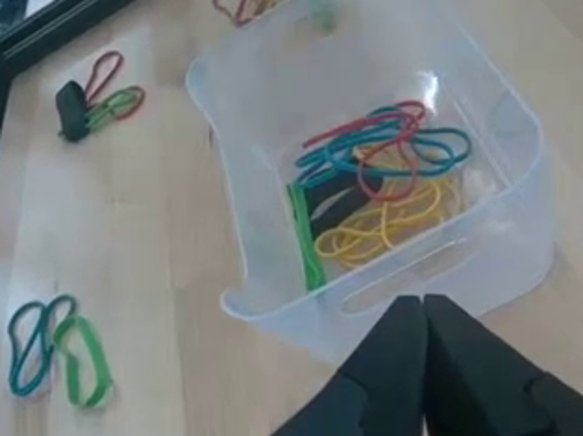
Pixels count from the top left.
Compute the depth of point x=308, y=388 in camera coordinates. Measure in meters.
0.290
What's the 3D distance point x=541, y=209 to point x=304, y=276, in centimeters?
13.6
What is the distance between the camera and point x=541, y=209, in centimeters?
22.4
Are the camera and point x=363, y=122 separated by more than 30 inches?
No.
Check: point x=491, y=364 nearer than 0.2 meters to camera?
Yes.
